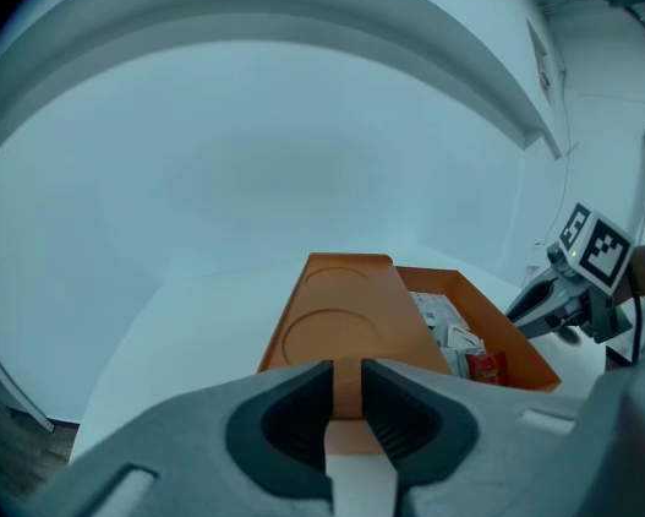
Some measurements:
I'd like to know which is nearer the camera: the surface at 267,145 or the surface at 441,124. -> Of the surface at 267,145 and the surface at 441,124, the camera is closer to the surface at 267,145.
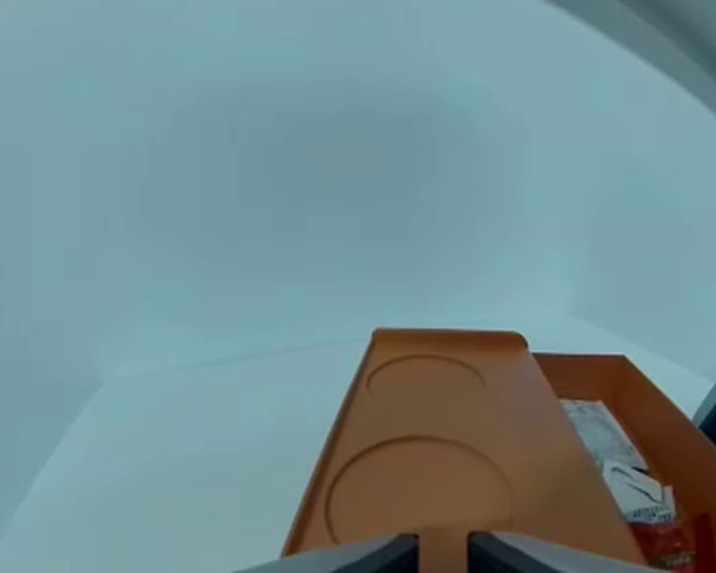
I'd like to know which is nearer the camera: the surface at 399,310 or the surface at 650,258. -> Of the surface at 399,310 and the surface at 650,258, the camera is closer to the surface at 399,310.
